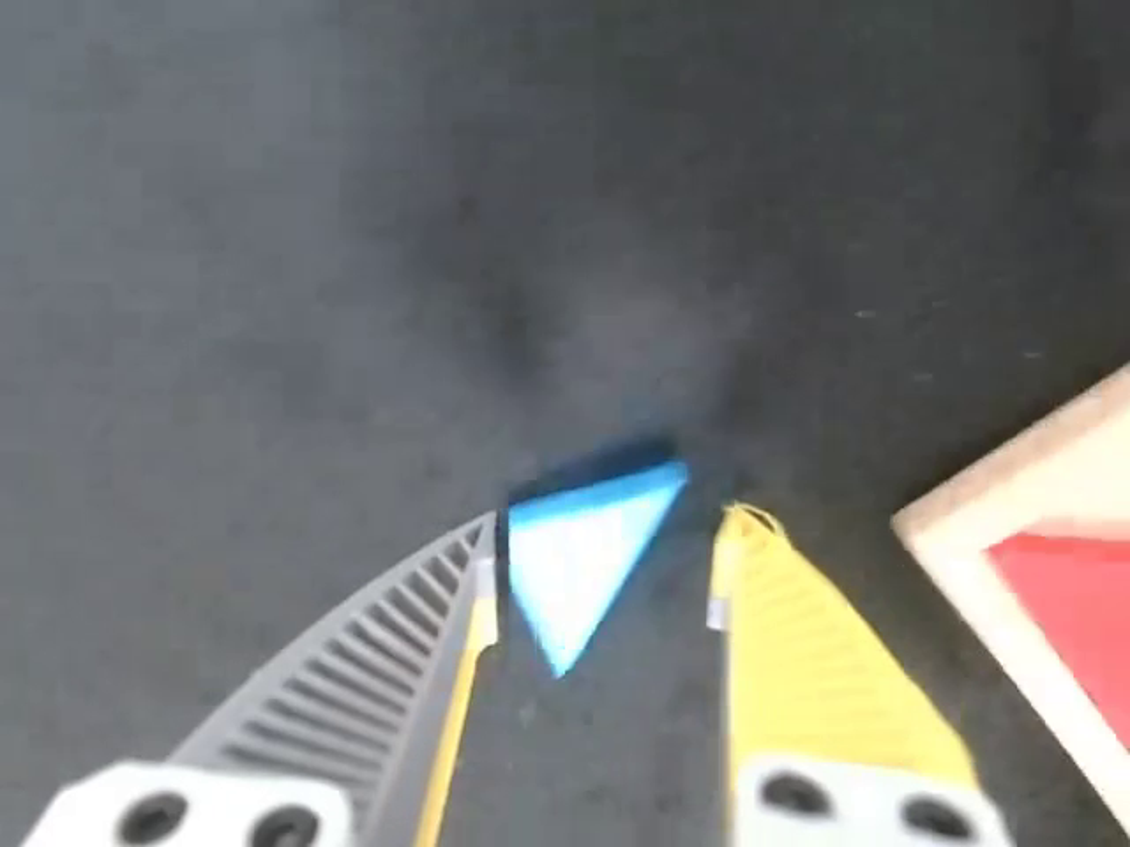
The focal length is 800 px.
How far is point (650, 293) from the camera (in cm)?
12.6
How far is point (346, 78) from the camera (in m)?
0.112
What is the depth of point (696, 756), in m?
0.173
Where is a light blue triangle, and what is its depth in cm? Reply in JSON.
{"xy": [576, 563], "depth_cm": 13.7}
